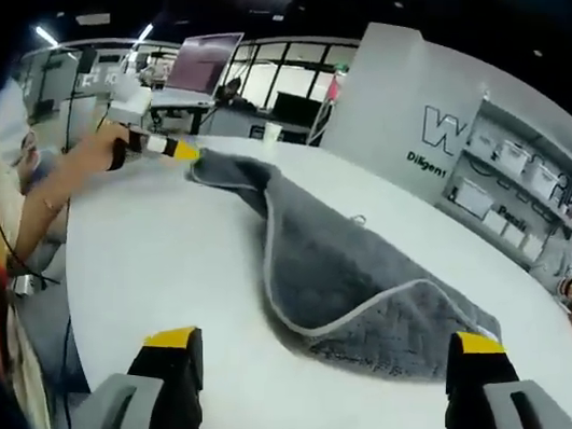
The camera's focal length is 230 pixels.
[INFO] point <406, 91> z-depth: 2.22 meters.
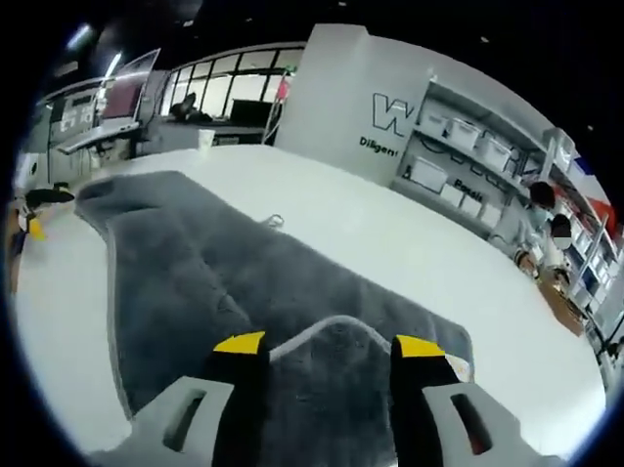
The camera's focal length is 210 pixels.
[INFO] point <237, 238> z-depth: 0.27 meters.
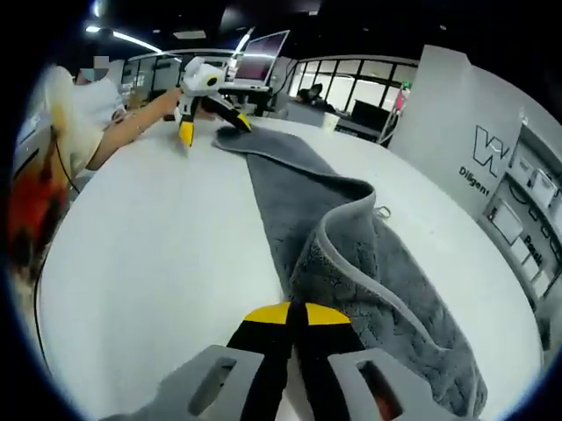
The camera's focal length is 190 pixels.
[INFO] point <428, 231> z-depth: 0.30 meters.
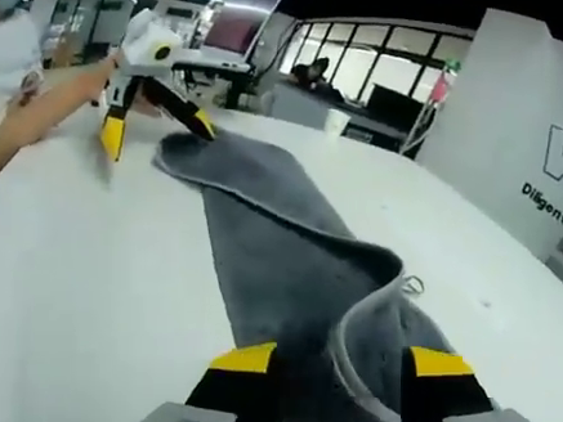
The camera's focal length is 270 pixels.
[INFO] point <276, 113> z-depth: 2.77 meters.
